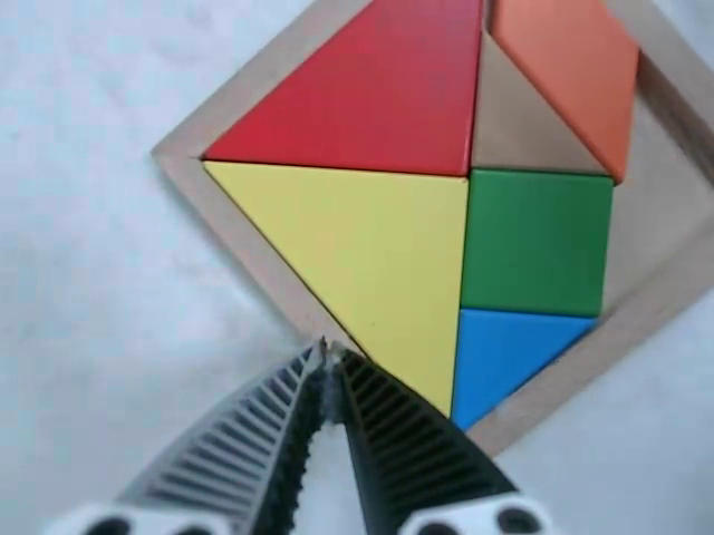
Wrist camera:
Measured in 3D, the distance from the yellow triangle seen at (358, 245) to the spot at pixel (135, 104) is three inches.
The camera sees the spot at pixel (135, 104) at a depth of five inches.
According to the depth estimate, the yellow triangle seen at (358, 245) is five inches from the camera.
